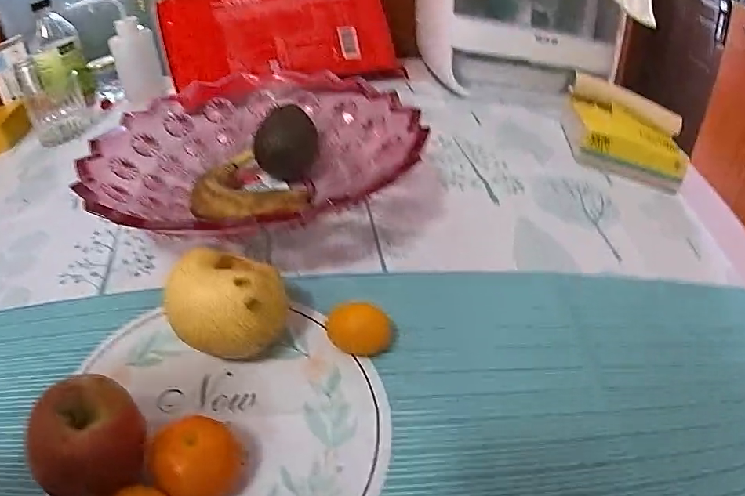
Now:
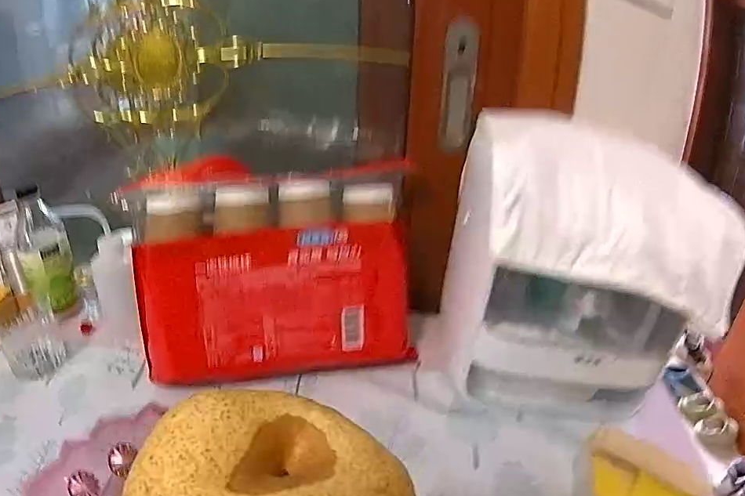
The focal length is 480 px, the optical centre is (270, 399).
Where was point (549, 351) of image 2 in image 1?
[512, 31]
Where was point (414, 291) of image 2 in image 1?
[395, 40]
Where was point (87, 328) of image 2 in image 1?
[107, 104]
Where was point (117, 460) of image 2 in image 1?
[171, 126]
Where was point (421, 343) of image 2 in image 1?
[409, 70]
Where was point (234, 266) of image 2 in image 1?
[245, 0]
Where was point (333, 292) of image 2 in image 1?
[329, 16]
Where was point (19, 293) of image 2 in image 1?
[35, 97]
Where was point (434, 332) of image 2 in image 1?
[416, 65]
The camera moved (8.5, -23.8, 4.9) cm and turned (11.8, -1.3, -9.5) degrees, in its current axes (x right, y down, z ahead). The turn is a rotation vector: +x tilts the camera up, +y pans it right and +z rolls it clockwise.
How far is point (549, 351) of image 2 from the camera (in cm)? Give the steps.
In image 1: (512, 31)
Lens distortion: too large to triangulate
Depth: about 38.8 cm
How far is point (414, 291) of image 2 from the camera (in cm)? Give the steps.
In image 1: (395, 40)
Lens distortion: too large to triangulate
Depth: about 60.0 cm
